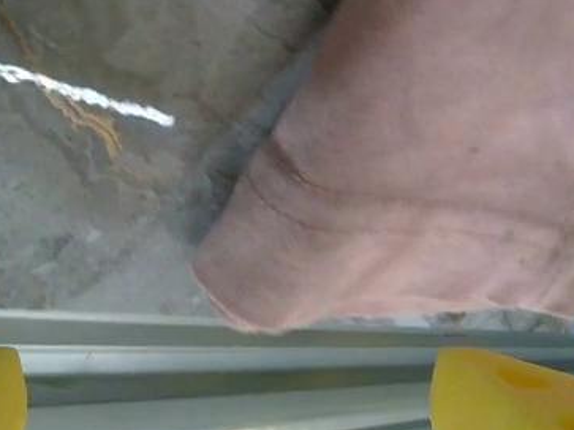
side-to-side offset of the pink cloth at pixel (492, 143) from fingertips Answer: 52 millimeters right
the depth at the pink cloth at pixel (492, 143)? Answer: About 122 millimeters
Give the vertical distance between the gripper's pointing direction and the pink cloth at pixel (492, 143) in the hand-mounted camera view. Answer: 20 millimeters up
